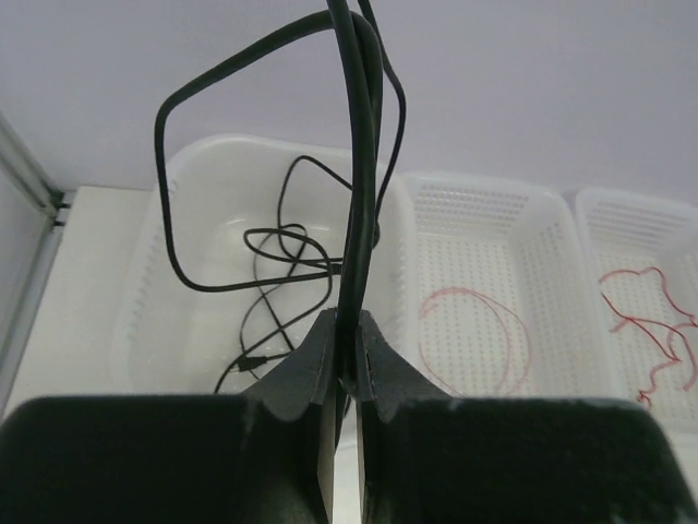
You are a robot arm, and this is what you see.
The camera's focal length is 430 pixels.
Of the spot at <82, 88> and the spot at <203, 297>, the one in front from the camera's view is the spot at <82, 88>.
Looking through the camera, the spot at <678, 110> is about 49.5 centimetres away.
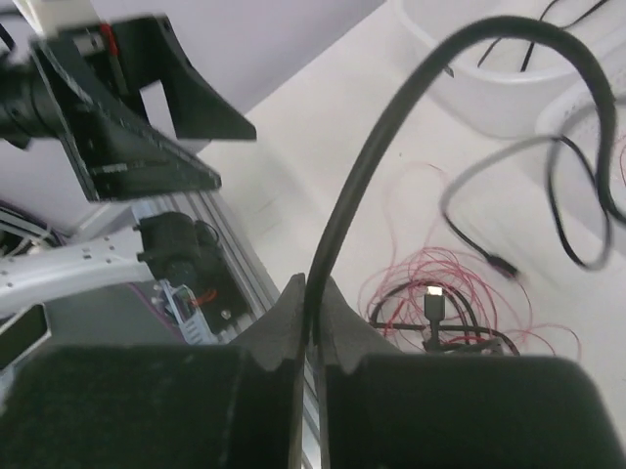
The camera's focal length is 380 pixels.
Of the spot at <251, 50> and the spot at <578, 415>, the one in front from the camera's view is the spot at <578, 415>.
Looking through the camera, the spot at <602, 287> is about 42.7 centimetres away.
